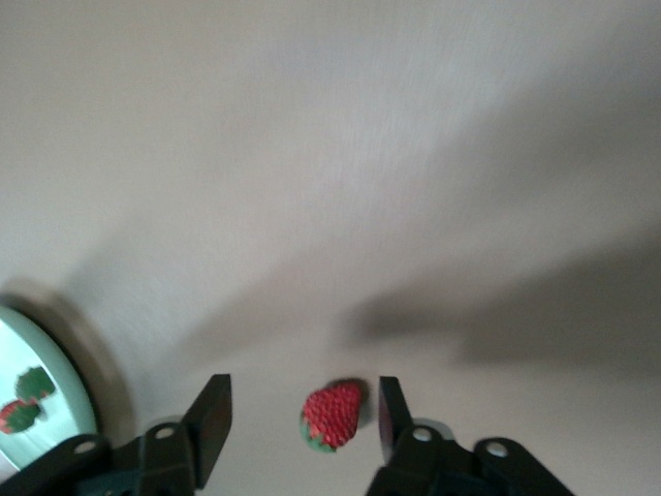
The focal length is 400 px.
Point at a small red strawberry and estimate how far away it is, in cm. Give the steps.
Position in the image: (332, 410)
Edge pixels: (322, 452), (337, 383)
Apparent size = √((337 - 322)² + (452 - 383)²) = 71 px
Real size ≈ 3.5 cm
Depth = focal length · real size / apparent size = 400 · 3.5 / 71 = 19.7 cm
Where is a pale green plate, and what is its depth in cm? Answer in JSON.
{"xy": [33, 443], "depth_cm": 39.6}
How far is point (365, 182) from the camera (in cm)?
18.3
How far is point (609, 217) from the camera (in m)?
0.146
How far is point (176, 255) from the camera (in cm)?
25.2
